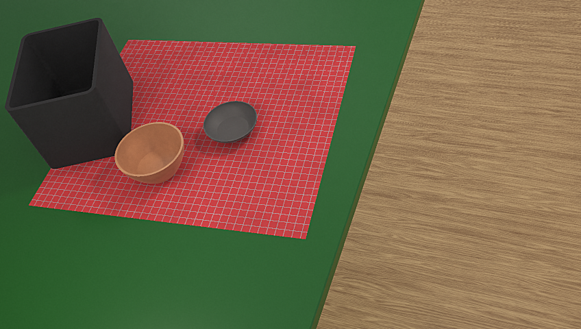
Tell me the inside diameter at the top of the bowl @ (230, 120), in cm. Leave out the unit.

9.5

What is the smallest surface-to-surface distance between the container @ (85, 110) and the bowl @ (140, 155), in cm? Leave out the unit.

2.4

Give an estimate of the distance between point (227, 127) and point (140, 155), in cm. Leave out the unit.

16.1

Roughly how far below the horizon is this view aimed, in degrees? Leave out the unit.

50

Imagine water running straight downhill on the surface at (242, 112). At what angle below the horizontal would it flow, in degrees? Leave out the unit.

37

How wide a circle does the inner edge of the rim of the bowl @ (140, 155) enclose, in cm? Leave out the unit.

11.3

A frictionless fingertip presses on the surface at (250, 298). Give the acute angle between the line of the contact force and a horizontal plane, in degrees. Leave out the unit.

90

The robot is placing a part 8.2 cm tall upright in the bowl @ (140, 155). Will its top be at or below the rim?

no

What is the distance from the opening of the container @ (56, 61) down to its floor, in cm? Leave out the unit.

14.7

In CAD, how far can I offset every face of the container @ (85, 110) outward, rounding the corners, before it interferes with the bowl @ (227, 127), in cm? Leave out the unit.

14.5

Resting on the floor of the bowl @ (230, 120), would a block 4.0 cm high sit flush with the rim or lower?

no

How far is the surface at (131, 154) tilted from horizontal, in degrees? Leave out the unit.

64

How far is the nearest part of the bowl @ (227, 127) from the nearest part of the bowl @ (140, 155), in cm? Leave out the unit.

4.3

